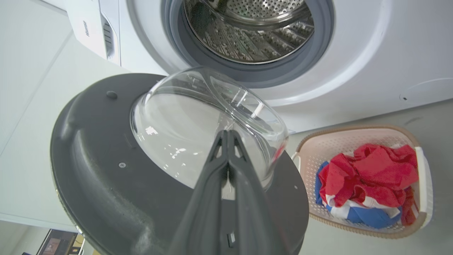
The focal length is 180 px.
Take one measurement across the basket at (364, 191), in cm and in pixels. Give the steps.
Actual span ≈ 24.6 cm
Opposite edges: (355, 126), (371, 235)
Span in the image = √((371 - 355)² + (235 - 126)²) = 110 px
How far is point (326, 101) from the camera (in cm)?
47.4
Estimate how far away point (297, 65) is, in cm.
40.3
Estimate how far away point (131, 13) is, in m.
0.343
